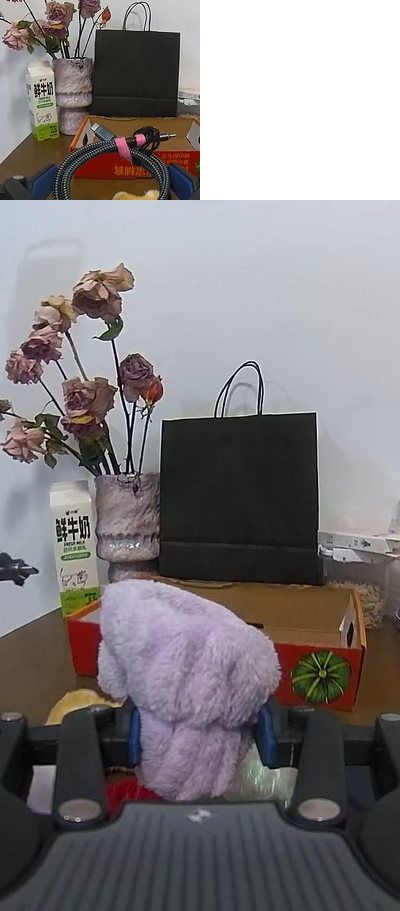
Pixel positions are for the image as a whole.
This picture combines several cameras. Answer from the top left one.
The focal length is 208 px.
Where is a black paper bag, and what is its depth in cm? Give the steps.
Location: (136, 75)
Edge pixels: (94, 57), (179, 62)
Size in pixels = sqrt((179 - 94)^2 + (62 - 57)^2) = 85 px
Real size ≈ 24.9 cm
Depth = focal length * real size / size in pixels = 208 * 24.9 / 85 = 60.9 cm
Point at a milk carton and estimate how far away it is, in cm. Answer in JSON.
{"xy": [43, 102], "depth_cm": 58.0}
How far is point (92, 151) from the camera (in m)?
0.16
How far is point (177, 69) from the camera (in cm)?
57.5
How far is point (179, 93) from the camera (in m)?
0.62
